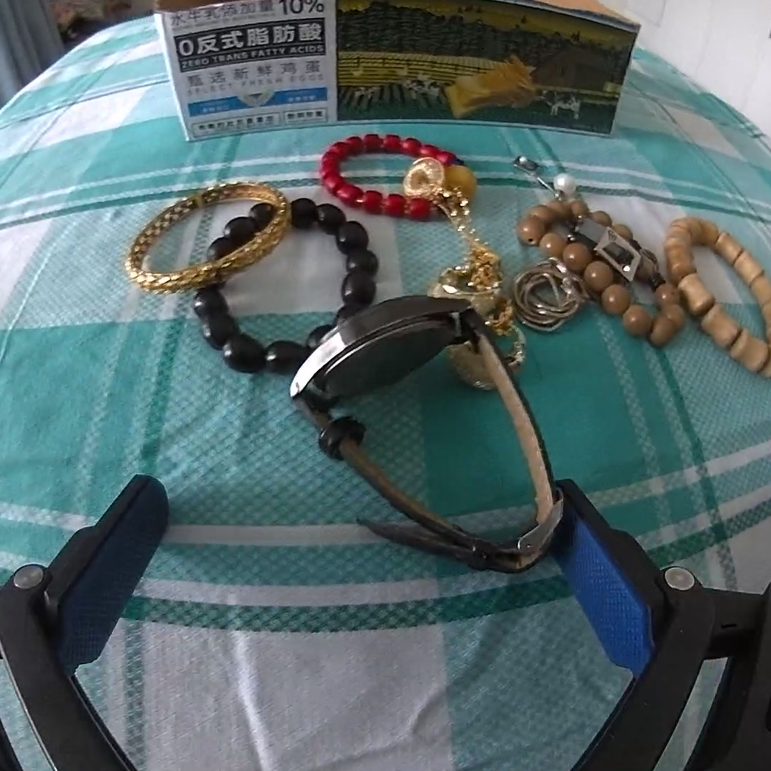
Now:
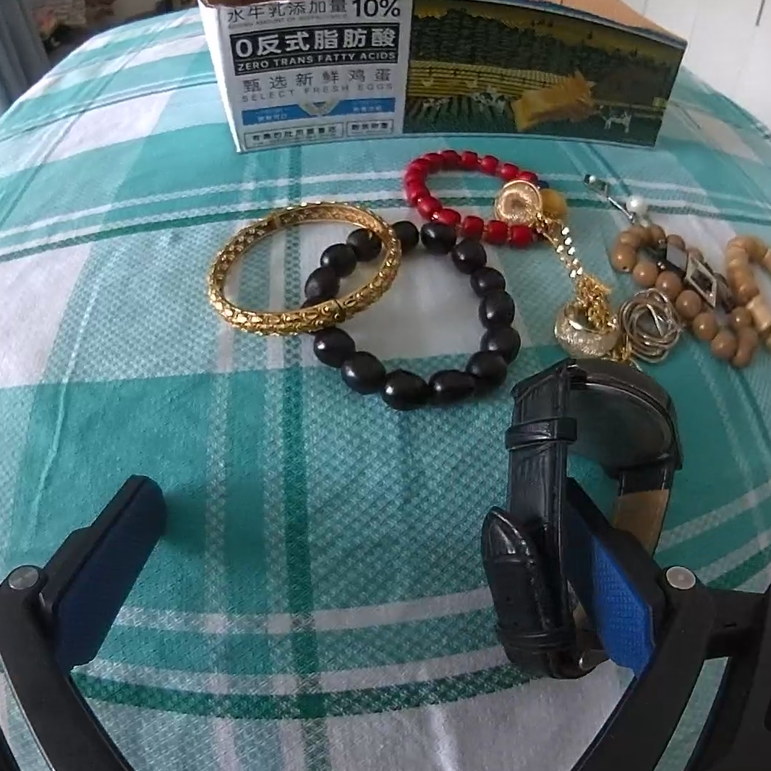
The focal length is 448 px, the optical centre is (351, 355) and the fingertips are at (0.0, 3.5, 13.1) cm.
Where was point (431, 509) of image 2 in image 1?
[265, 445]
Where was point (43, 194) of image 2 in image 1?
[23, 178]
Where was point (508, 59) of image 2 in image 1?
[437, 47]
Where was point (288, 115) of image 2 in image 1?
[229, 106]
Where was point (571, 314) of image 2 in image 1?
[447, 280]
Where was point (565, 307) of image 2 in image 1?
[443, 273]
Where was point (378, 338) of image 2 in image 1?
[259, 298]
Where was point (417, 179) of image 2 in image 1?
[331, 160]
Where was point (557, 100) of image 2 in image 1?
[495, 86]
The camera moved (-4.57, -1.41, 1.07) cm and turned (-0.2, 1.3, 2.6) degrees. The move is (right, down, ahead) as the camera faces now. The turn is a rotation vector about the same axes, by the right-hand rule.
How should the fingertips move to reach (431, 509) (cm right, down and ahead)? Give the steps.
Same point in image 1: (265, 445)
Lens distortion: small
Without the rotation = (265, 445) rotated by (0.2, -1.3, -2.6) degrees = (259, 448)
Shift in x = 259 - 431 = -172 px
Pixels from centre = 259 - 351 = -92 px
Depth = (focal length * move right - pixels from centre * move ahead) / shift = (448 * (-4.57) - (-92) * 1.07) / (-172) = (-2047.36 - (-98.44)) / (-172) = -1948.92 / (-172) = 11.3 cm
Right of the camera ~ 2.1 cm
Down from the camera ~ 4.1 cm
Offset = (right, down, depth) - fingertips = (2.1, 4.1, 11.3) - (0.0, 3.5, 13.1) = (2.1, 0.6, -1.8) cm
Would closing now pinch that exact spot? maybe
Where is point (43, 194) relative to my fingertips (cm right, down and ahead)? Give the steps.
Same point in image 1: (23, 178)
Lens distortion: too large to triangulate
Depth by eye ~ 19.7 cm
Right of the camera ~ -17.5 cm
Down from the camera ~ -9.1 cm
Offset = (right, down, depth) - fingertips = (-17.5, -9.1, 19.7) - (0.0, 3.5, 13.1) = (-17.5, -12.6, 6.6) cm
Would closing now pinch that exact spot? no
